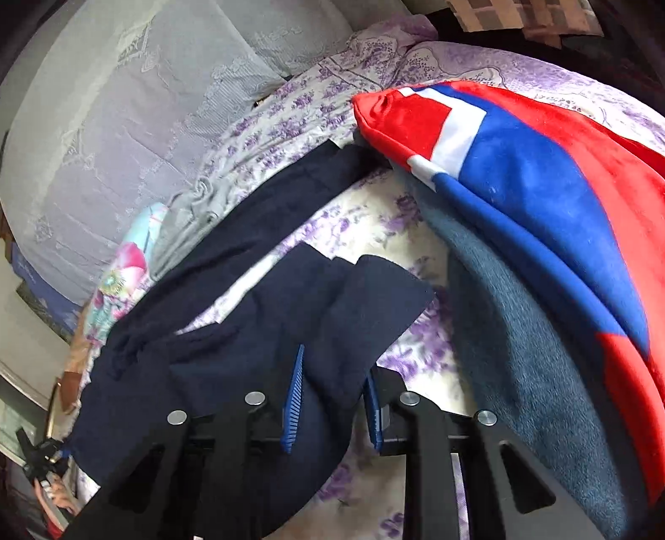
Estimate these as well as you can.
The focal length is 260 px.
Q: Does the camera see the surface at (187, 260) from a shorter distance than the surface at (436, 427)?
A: Nope
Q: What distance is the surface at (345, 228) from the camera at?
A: 207 mm
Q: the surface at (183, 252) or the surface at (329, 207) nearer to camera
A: The surface at (329, 207)
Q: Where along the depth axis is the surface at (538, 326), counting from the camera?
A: 67 mm
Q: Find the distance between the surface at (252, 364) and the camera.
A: 162 mm
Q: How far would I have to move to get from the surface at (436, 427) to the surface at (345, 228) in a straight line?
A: 169 mm
